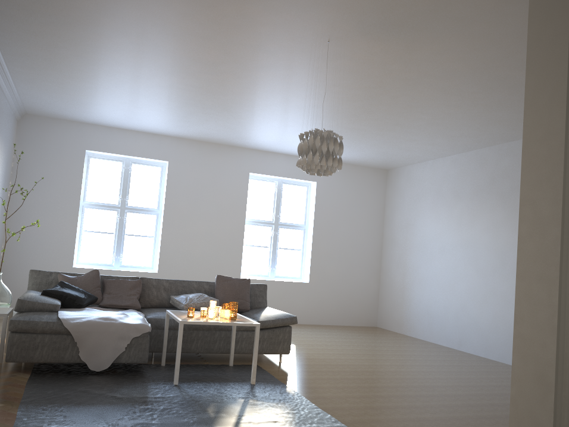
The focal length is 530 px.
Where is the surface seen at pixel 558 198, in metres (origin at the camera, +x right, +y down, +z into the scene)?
(0.72, -0.04, 1.40)

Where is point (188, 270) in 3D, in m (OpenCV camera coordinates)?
(-1.48, 0.87, 8.13)

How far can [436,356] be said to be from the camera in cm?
661

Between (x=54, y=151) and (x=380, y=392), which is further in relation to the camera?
(x=54, y=151)

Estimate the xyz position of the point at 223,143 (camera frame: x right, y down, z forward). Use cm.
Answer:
(-97, -110, 836)

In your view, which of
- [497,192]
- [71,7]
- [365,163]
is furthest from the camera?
[365,163]

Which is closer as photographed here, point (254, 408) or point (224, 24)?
point (254, 408)

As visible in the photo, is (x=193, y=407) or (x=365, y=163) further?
(x=365, y=163)

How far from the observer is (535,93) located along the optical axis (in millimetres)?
1507

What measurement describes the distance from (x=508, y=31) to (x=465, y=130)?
276 cm

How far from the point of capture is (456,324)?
7.39 meters

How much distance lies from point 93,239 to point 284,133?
3286mm

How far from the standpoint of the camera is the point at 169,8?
12.5 ft

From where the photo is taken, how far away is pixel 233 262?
8.40m

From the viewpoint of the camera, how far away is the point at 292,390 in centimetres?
427

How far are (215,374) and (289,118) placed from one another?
10.8ft

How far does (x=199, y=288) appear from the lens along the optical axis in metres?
5.88

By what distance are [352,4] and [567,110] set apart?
7.99 feet

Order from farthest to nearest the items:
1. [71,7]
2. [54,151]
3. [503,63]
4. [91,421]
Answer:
[54,151], [503,63], [71,7], [91,421]

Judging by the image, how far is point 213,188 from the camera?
834 centimetres

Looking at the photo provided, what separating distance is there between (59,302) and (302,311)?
4799 mm

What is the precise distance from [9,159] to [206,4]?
464 centimetres

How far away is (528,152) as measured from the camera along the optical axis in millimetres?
1507
